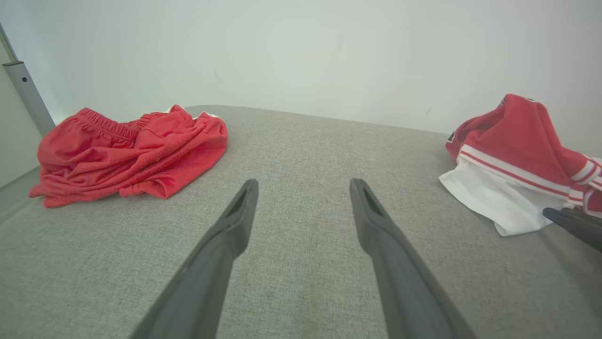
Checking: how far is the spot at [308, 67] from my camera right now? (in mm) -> 582 mm
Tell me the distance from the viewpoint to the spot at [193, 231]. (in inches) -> 8.4 in
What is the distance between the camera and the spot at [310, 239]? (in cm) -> 21.5 cm
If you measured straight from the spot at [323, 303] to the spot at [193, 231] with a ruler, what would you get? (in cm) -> 13.4 cm
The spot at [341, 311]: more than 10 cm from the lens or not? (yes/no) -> yes
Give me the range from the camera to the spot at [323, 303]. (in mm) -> 176 mm
